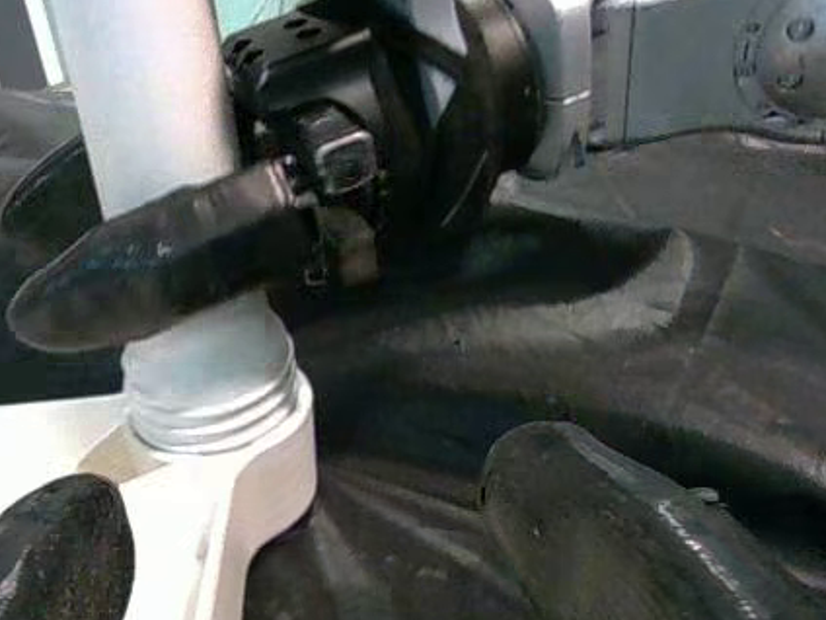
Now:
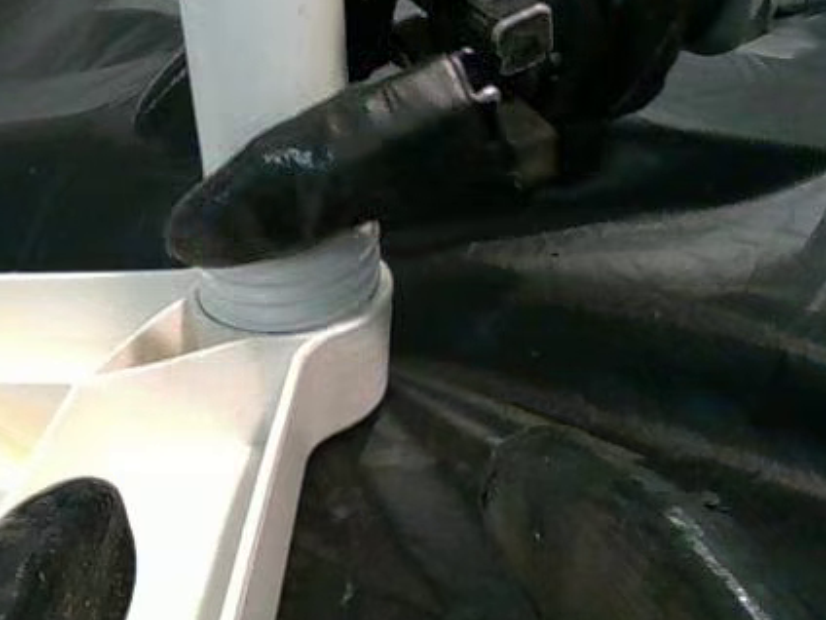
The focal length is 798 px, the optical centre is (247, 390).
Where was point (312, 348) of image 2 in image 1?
[245, 461]
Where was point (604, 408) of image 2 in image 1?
hidden
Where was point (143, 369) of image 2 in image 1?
hidden
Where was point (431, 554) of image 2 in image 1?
out of view
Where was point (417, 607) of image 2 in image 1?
out of view
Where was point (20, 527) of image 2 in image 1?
on the gripper
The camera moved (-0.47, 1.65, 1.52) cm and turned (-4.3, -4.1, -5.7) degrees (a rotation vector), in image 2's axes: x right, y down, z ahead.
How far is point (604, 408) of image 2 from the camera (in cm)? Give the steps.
In image 1: hidden, so can't triangulate
Depth by eye ≈ 22.6 cm
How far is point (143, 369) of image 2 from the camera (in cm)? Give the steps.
In image 1: hidden, so can't triangulate
Depth by eye ≈ 21.3 cm
